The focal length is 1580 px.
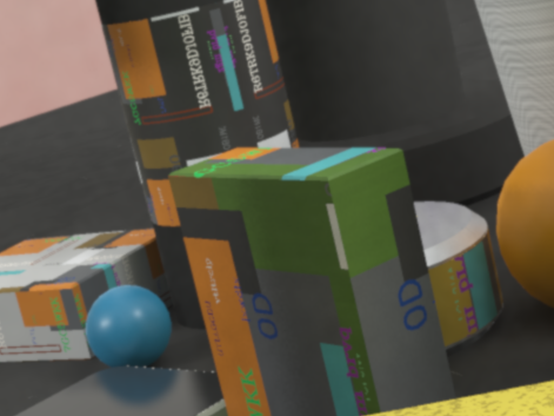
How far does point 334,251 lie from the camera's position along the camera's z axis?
40.3 cm

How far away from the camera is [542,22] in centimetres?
53.4

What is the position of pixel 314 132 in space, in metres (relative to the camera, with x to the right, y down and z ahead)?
(0.017, -0.033, 0.693)

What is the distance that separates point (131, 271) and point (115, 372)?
8.0 cm

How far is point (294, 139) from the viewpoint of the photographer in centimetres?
58.1

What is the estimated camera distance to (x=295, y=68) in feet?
2.261

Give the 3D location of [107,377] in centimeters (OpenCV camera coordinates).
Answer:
(-5.6, 5.6, 52.1)

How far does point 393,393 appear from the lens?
41.2 centimetres

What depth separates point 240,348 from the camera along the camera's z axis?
0.450m

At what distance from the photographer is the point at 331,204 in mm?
398

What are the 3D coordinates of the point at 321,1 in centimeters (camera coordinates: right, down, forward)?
(1.9, -8.7, 67.0)

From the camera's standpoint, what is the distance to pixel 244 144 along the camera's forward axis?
560 millimetres

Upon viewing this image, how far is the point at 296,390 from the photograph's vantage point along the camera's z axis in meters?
0.435
